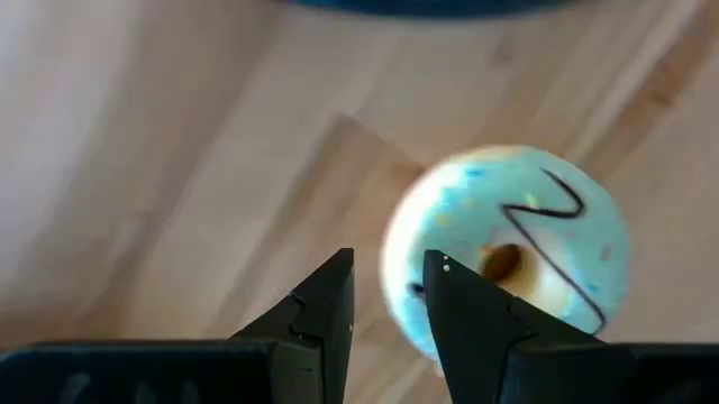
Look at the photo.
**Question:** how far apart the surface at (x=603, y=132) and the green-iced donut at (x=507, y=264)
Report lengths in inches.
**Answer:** 2.6

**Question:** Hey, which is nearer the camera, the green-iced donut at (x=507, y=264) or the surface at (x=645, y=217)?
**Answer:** green-iced donut at (x=507, y=264)

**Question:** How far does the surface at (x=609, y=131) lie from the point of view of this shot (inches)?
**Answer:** 5.5

